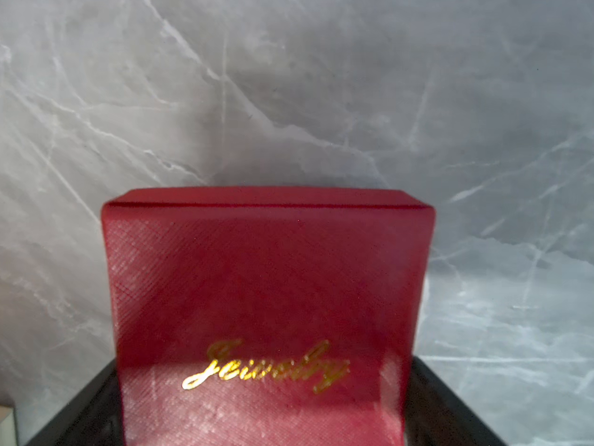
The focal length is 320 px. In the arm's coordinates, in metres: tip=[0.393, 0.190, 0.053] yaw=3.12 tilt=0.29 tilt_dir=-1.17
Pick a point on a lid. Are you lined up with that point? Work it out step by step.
Lid: at (263, 298)
Where the gripper would land: (267, 374)
Gap right in the picture ≈ 0.000 m
Gap up in the picture ≈ 0.028 m
Picture right, in the arm's axes = (cos(yaw), sin(yaw)) = (cos(3.12), sin(3.12)) = (-1.000, 0.022)
Picture up, in the arm's axes = (-sin(yaw), cos(yaw)) = (-0.022, -1.000)
Move = gap right × picture right + gap up × picture up = 0.000 × (-1.000, 0.022) + 0.028 × (-0.022, -1.000) = (-0.001, -0.028) m
New position = tip + move = (0.393, 0.190) + (-0.001, -0.028) = (0.392, 0.162) m
Length of the move = √((-0.001)² + (-0.028)²) = 0.028 m
Lined up (within 0.02 m)? 0.028 ≥ 0.02, so no
